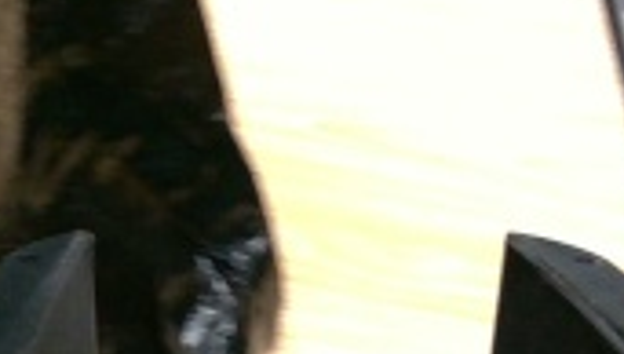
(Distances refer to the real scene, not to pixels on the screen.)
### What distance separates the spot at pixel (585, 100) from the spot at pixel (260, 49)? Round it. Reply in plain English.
Going straight from the spot at pixel (585, 100) to the spot at pixel (260, 49) covers 14 centimetres.

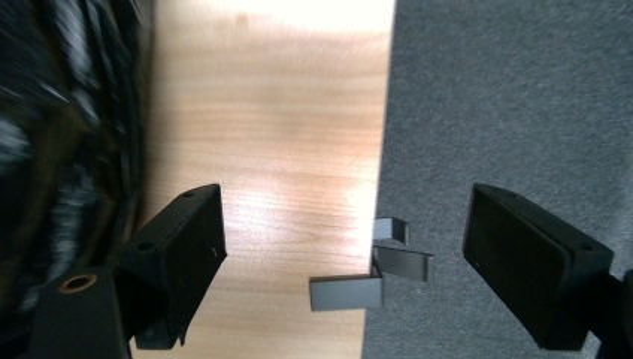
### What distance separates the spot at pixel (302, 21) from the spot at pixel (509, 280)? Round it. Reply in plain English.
Going straight from the spot at pixel (302, 21) to the spot at pixel (509, 280) covers 15 centimetres.

